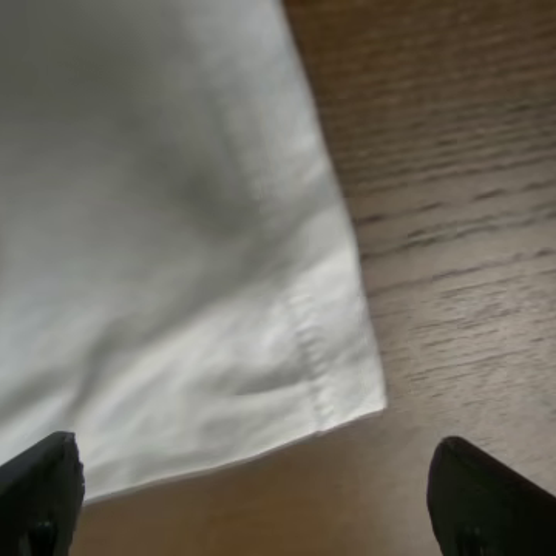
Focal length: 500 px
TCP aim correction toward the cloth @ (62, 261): 4.7 centimeters to the left / 2.3 centimeters up
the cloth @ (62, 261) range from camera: 12.3 centimeters
